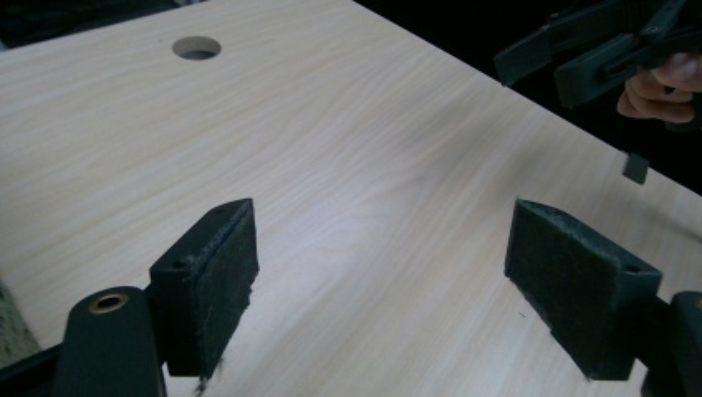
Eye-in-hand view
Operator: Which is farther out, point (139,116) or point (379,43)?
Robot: point (379,43)
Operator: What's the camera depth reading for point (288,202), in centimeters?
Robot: 28.2
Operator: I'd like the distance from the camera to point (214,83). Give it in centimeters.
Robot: 35.6
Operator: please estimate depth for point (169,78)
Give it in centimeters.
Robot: 35.1
